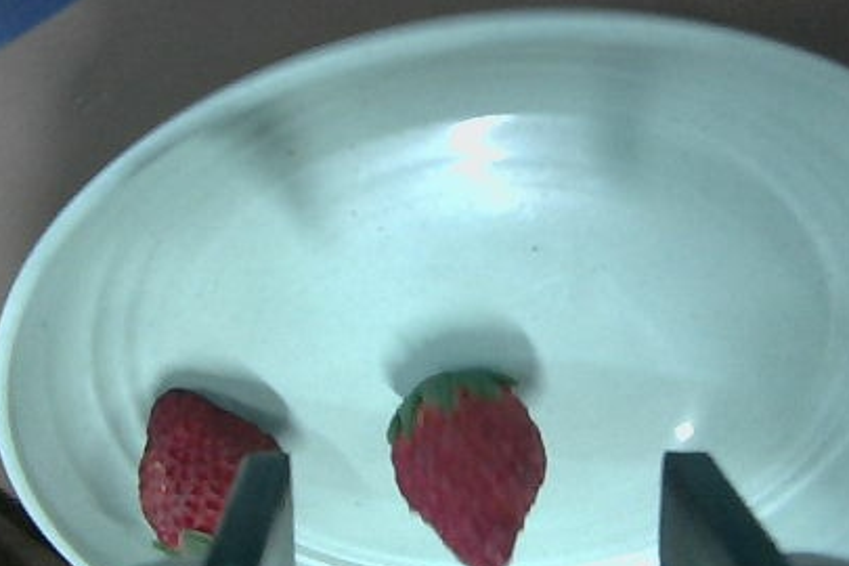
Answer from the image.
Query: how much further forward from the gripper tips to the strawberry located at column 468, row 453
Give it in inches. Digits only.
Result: 1.4
